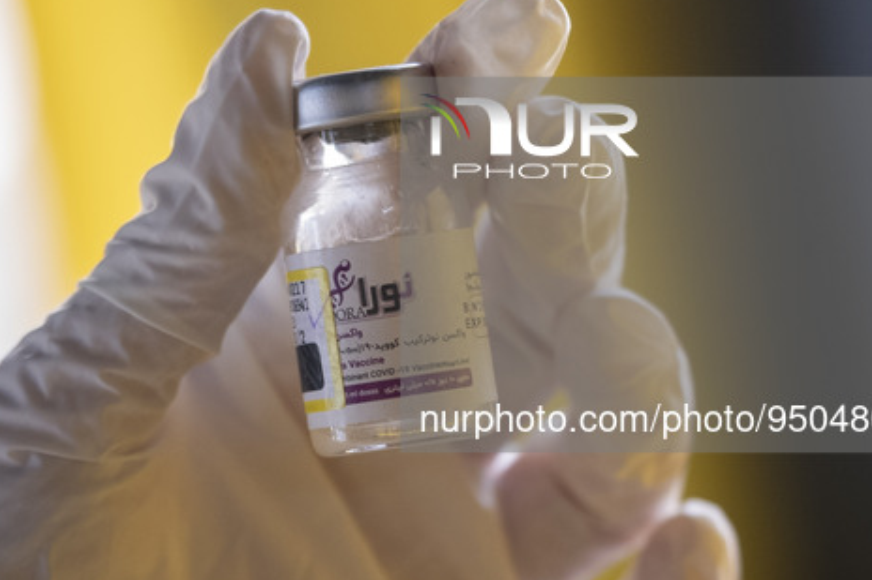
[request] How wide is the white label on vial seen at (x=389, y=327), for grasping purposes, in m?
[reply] ~0.025 m.
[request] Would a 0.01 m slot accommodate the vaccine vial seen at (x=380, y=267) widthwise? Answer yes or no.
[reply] No.
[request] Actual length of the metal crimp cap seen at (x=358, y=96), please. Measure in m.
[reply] ~0.020 m.
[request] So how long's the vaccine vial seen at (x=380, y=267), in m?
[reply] ~0.050 m.
